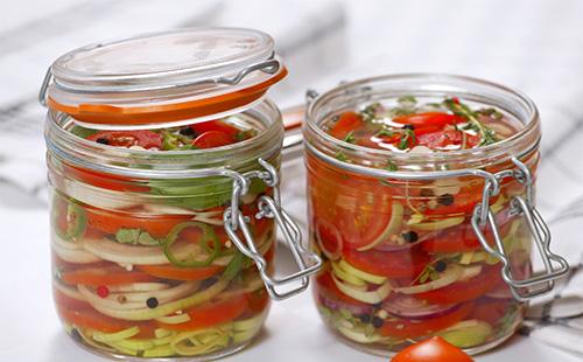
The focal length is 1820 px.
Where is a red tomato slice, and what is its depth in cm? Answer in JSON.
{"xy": [133, 222], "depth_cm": 77.3}
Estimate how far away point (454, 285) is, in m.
0.788
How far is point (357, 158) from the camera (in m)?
0.783
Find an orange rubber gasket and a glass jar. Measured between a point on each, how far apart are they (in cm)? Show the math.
Orange rubber gasket: at (166, 109), depth ≈ 75.9 cm
Glass jar: at (425, 222), depth ≈ 77.9 cm
Difference across the image ≈ 11.9 cm
Depth difference = 77.9 - 75.9 = 2.0 cm
Distance = sqrt(difference across the image^2 + depth difference^2) = sqrt(11.9^2 + 2.0^2) = 12.1 cm
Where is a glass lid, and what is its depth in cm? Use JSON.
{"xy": [162, 77], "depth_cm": 76.3}
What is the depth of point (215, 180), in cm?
77.3
